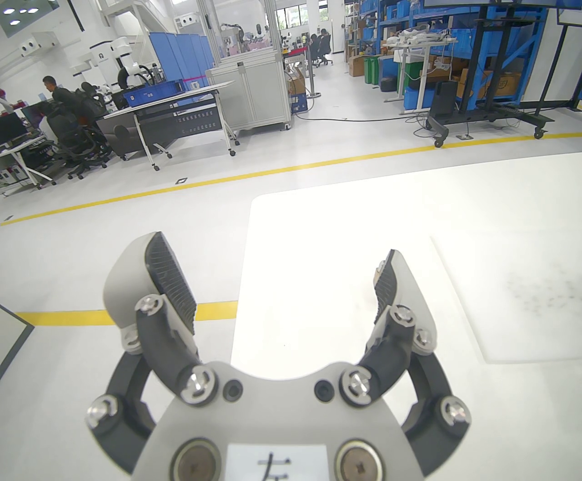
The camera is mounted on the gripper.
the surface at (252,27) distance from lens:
2.93 meters
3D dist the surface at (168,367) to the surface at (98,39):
5.91 meters
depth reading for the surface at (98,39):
3.43 meters
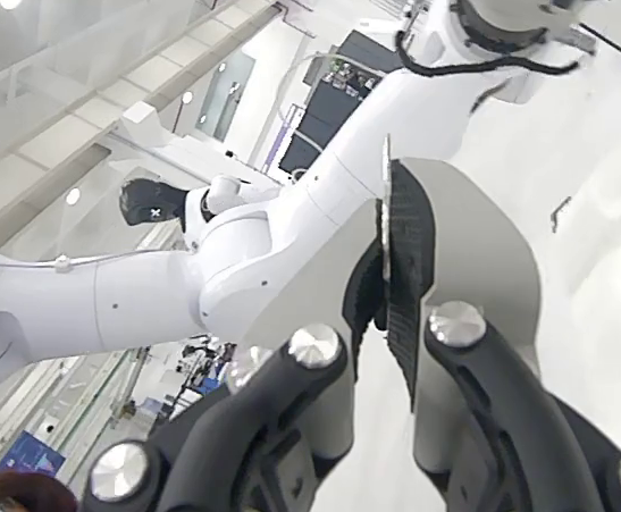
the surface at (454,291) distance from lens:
0.10 meters
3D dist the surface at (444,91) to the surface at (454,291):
0.33 meters
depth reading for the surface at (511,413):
0.07 meters
